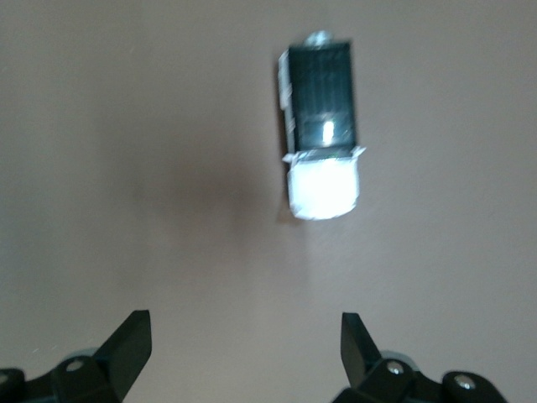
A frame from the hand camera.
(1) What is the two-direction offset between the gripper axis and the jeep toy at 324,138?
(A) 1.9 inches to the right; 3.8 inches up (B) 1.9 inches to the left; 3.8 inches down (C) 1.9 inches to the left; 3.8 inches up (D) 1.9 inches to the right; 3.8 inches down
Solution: A
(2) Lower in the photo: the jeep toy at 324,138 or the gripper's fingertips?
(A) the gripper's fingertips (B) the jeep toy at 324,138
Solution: A
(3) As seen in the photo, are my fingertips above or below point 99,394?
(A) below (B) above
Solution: B
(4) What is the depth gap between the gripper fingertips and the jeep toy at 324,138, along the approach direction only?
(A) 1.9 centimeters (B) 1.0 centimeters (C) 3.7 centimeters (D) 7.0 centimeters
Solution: D
